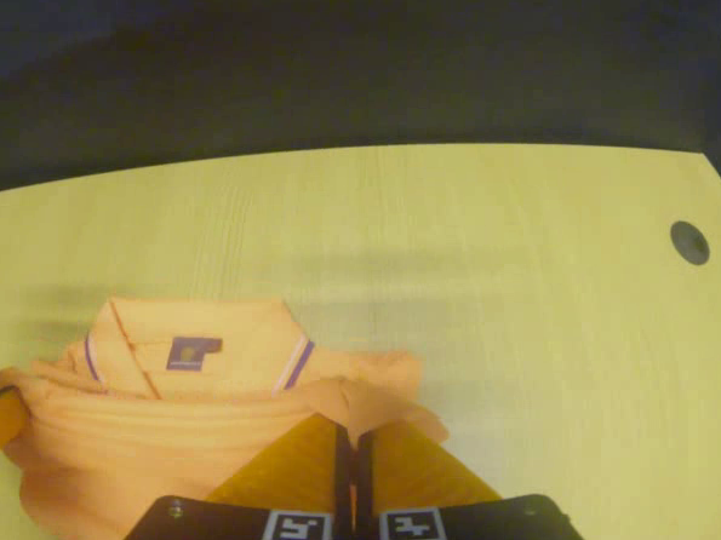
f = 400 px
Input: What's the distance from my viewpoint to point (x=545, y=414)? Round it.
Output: 9 in
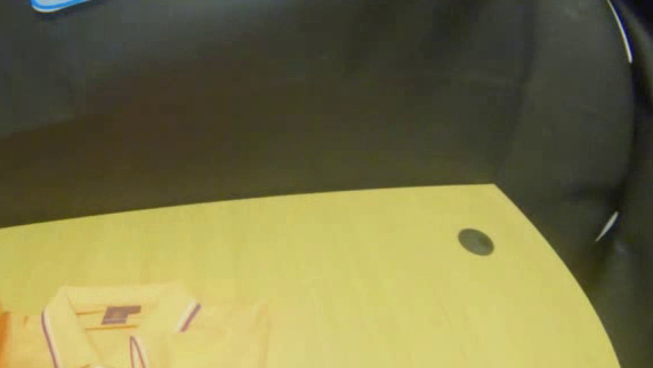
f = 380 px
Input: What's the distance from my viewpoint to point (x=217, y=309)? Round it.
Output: 13 in
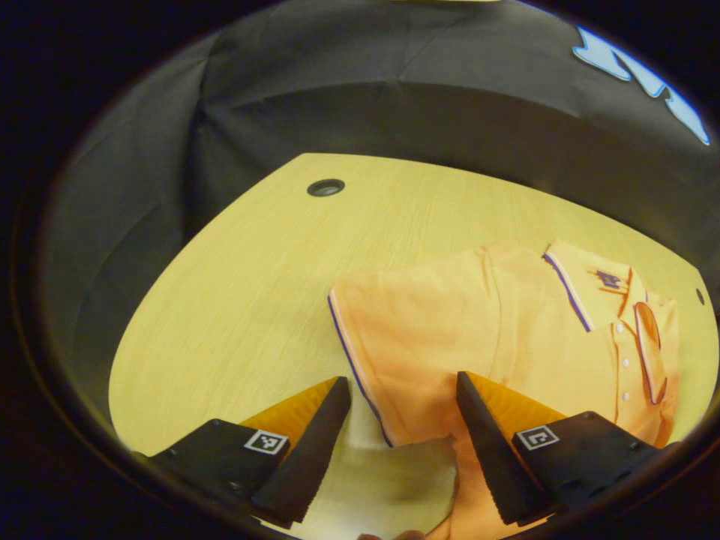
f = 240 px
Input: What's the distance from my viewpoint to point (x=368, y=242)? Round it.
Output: 10 in
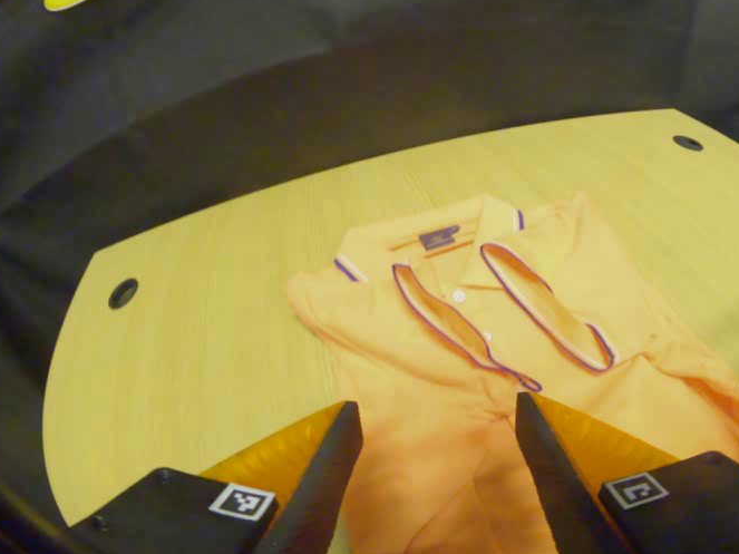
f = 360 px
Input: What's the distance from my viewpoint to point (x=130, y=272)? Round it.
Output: 17 in
